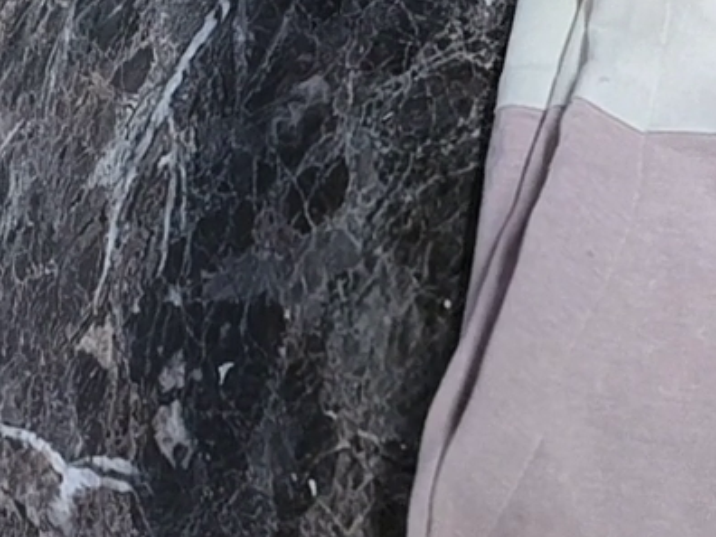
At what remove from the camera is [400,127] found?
0.469 ft

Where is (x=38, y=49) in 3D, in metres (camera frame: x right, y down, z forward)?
(-0.124, -0.084, 0.209)

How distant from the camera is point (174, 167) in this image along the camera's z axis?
0.547 feet

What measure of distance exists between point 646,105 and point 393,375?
80mm

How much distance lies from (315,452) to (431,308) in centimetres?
4.1

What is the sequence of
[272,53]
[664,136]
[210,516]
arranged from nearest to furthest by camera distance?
[664,136], [210,516], [272,53]

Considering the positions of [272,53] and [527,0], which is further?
[272,53]

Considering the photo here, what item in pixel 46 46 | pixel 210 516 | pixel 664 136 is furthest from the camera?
pixel 46 46

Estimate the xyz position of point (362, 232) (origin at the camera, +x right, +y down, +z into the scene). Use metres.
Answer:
(0.001, -0.008, 0.141)

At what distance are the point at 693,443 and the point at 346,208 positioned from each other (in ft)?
0.30

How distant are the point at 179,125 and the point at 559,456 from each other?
0.13 metres

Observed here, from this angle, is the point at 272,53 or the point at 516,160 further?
the point at 272,53

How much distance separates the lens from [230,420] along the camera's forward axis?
0.14 meters

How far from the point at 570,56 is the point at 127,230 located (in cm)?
12.5

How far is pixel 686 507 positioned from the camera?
0.10 meters

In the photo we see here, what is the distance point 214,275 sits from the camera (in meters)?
0.15

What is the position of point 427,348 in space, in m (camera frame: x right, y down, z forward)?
(0.015, 0.017, 0.130)

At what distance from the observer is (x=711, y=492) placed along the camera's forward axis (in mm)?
99

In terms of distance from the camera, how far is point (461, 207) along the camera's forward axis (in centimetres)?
13.3

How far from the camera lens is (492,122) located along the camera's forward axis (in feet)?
0.44

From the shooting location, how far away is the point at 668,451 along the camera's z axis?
0.342ft

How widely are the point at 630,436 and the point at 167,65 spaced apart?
0.16 m
